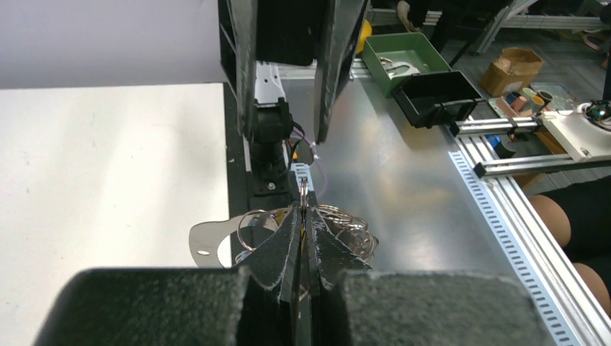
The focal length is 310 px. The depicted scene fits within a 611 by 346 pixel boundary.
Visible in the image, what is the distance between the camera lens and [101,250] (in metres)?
0.500

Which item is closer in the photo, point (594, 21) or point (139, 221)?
point (139, 221)

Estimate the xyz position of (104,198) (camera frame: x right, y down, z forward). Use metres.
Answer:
(-0.366, 0.040, 0.552)

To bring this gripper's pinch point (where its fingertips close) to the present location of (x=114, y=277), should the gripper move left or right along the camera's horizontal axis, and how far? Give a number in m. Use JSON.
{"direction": "left", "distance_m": 0.019}

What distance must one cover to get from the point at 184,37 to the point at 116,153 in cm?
31.0

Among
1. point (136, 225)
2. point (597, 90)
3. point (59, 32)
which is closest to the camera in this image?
point (136, 225)

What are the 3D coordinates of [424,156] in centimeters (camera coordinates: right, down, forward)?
(26.1, -4.4, 71.0)

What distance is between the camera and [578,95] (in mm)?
2486

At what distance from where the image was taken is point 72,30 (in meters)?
0.661

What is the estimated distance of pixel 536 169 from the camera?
0.719 meters

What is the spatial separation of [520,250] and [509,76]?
2.102m

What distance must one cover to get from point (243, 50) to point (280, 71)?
2.297 ft

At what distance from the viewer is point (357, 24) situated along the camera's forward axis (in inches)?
6.62

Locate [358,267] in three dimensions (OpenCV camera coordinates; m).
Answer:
(0.012, 0.023, 0.079)

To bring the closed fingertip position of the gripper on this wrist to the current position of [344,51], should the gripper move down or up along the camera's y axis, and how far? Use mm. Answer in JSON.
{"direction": "up", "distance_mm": 83}

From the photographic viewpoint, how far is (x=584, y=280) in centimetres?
62.7

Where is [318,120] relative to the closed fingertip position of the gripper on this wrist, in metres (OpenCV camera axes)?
(0.006, -0.047, 0.010)

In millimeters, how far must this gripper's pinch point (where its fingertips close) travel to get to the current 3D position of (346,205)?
467

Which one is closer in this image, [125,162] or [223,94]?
[125,162]

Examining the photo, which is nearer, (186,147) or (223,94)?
(186,147)

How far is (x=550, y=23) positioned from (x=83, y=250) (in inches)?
144.23

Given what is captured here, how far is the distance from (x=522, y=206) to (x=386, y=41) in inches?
22.17

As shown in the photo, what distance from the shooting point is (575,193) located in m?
0.764

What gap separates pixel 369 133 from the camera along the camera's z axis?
73.0cm

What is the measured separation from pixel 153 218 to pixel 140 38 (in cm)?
43.0

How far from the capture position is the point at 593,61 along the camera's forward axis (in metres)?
2.838

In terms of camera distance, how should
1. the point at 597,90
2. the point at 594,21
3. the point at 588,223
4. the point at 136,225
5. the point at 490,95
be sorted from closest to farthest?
the point at 136,225 → the point at 588,223 → the point at 490,95 → the point at 597,90 → the point at 594,21
